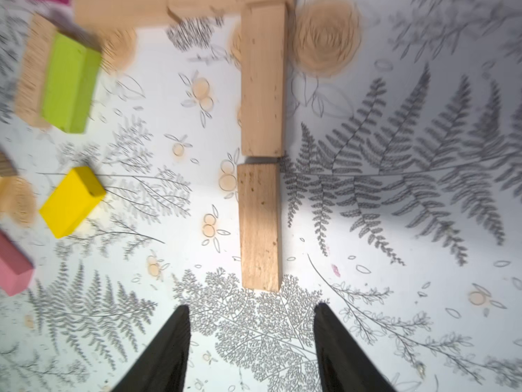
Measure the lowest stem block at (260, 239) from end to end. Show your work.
Actual size ~ 7.5 cm
Opposite edges: (257, 163), (262, 290)
Apparent size = sqrt((262 - 257)**2 + (290 - 163)**2) = 127 px
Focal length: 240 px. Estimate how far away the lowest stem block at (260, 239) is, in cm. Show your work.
Distance from the camera = focal length * actual size / apparent size = 240 * 7.5 / 127 = 14.2 cm
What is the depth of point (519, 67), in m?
0.112
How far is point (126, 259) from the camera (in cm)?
19.8
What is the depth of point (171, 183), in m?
0.175
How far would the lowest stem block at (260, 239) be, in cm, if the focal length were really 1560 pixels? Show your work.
Distance from the camera = focal length * actual size / apparent size = 1560 * 7.5 / 127 = 92.1 cm
